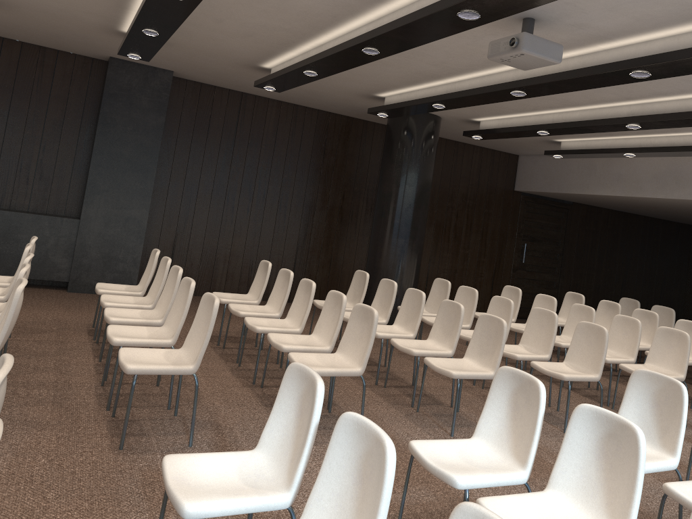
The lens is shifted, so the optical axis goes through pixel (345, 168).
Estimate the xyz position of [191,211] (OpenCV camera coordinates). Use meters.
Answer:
(-2.29, 0.65, 8.79)

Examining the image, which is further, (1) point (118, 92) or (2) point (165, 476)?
(1) point (118, 92)

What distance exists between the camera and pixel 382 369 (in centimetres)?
624

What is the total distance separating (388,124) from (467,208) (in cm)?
312

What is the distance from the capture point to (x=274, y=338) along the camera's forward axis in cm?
489

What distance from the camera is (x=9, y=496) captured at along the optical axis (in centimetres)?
284

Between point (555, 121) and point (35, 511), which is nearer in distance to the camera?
point (35, 511)

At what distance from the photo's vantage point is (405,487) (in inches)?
121

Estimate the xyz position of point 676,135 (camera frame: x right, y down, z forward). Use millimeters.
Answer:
(4183, -412, 7505)

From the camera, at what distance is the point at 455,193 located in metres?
10.9

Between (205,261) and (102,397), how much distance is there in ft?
15.2

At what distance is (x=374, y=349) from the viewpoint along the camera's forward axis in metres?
7.12

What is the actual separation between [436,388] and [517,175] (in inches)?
255

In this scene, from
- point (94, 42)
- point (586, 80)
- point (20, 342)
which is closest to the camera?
point (586, 80)

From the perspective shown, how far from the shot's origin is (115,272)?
7.96 m

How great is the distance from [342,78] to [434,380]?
3557mm

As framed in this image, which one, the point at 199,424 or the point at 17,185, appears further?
the point at 17,185

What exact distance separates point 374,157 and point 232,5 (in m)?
5.48

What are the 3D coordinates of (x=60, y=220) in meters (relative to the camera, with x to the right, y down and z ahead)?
(-3.72, 0.68, 7.71)

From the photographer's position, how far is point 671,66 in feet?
13.5

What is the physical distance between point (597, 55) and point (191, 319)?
5355mm

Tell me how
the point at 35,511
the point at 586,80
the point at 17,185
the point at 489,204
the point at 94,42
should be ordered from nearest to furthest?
the point at 35,511 < the point at 586,80 < the point at 94,42 < the point at 17,185 < the point at 489,204

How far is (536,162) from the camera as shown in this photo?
36.4 ft
